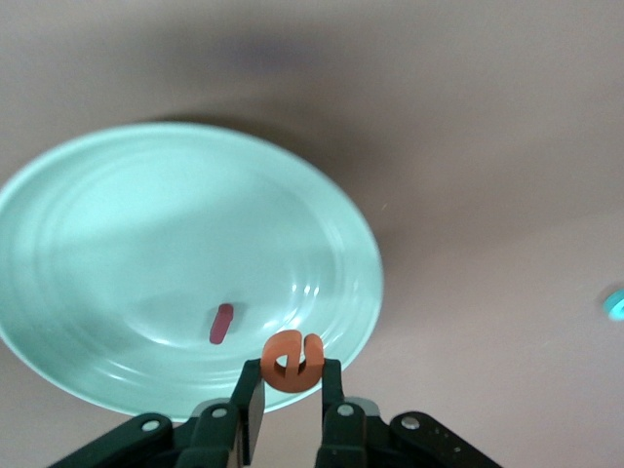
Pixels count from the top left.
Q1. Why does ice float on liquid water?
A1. Ice floats because it is less dense than liquid water.

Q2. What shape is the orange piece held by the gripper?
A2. Like a letter E or rounded W

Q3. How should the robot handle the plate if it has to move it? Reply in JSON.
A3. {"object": "plate", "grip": "pinch the rim firmly but gently", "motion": "lift slowly and keep it level", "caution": "keep anything resting on it from sliding off"}

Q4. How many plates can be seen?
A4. There is one plate.

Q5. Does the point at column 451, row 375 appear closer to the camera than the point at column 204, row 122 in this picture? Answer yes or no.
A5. no

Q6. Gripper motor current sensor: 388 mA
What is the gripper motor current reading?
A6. 388 mA

